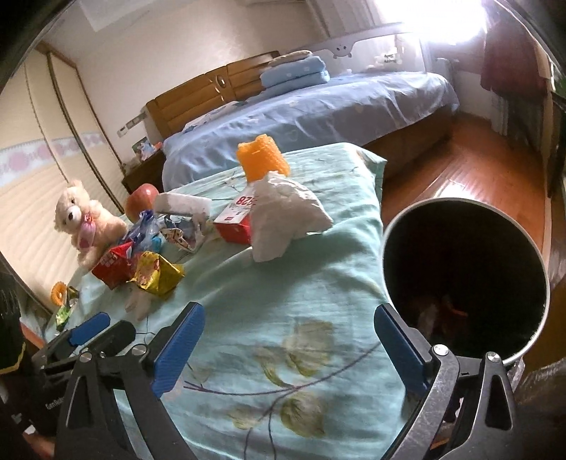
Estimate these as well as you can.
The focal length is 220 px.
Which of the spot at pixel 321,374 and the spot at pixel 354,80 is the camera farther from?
the spot at pixel 354,80
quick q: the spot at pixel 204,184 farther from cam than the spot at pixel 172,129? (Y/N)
N
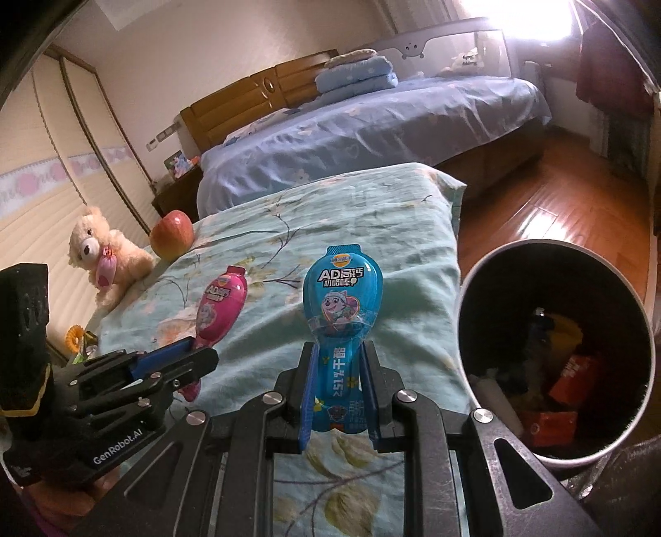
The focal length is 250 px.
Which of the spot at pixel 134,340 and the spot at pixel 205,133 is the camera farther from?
the spot at pixel 205,133
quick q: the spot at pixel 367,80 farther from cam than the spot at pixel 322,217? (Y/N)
Y
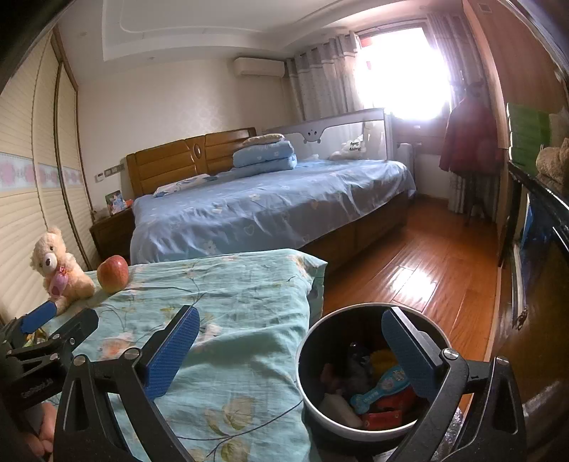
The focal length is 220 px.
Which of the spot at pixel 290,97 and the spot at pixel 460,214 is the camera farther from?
the spot at pixel 290,97
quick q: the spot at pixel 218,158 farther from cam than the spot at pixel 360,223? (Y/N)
Y
